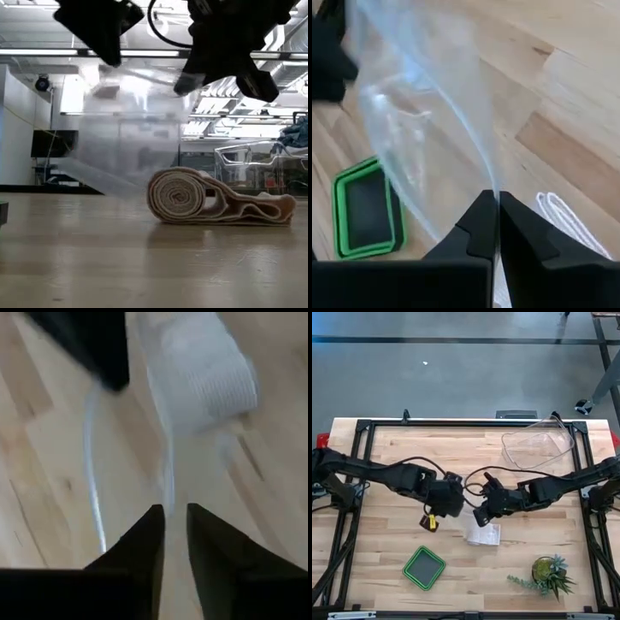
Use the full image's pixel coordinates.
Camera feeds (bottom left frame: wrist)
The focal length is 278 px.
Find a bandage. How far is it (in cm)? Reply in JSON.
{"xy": [207, 376], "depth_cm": 23.3}
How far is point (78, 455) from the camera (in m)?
0.30
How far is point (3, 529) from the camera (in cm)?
32.1
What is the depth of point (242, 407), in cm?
23.8
